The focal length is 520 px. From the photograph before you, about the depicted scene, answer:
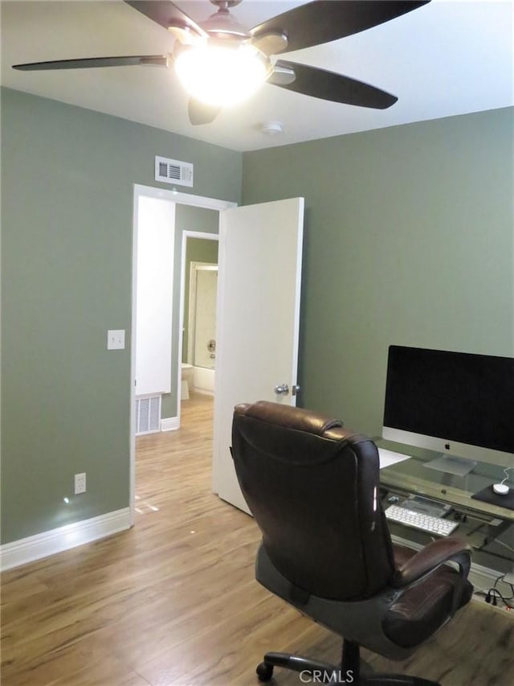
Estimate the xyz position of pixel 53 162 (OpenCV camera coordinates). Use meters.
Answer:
(-1.10, -0.97, 2.79)

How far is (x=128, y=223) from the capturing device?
123 inches

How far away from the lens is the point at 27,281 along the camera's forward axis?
274 centimetres

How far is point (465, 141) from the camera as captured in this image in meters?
2.63

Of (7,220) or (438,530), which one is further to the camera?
(7,220)

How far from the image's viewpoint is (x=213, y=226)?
573 cm

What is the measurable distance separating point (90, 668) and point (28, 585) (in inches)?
29.5

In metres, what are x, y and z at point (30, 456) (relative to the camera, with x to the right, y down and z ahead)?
(-1.24, 0.62, 2.82)

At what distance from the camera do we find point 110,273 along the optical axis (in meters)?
3.07

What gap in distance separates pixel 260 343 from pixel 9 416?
60.1 inches

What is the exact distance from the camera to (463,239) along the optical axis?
2650 mm

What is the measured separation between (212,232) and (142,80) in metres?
3.29

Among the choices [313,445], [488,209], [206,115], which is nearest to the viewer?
[313,445]

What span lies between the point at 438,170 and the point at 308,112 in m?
0.75

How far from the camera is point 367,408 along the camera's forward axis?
309 cm

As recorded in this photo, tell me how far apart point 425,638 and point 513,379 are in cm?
115

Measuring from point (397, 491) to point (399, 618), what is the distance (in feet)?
2.52

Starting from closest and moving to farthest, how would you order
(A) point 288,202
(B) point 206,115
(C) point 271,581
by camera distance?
(C) point 271,581
(B) point 206,115
(A) point 288,202

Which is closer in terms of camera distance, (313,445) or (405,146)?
(313,445)

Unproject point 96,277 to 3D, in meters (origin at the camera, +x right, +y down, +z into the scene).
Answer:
(-0.94, -0.38, 3.01)

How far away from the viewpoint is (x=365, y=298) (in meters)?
3.08

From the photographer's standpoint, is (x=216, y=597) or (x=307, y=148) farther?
(x=307, y=148)

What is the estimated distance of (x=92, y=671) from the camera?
79.9 inches
